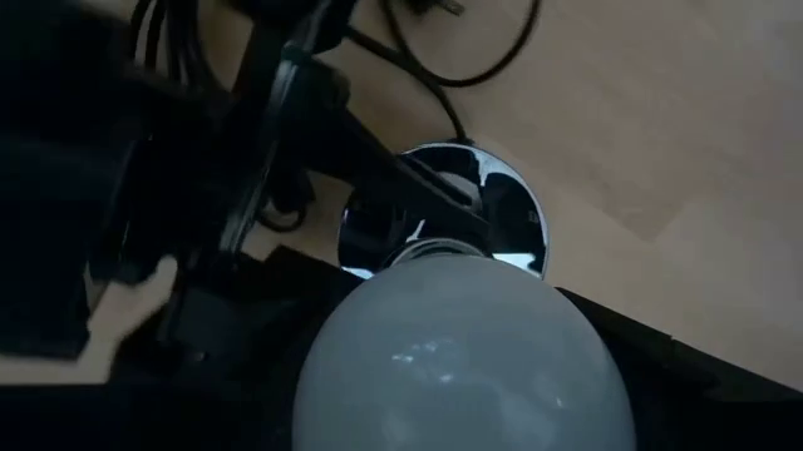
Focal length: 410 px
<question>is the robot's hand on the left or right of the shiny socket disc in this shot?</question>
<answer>Left</answer>
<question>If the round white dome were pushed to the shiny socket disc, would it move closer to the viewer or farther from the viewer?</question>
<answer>Farther</answer>
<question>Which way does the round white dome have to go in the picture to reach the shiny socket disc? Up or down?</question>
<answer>Up</answer>
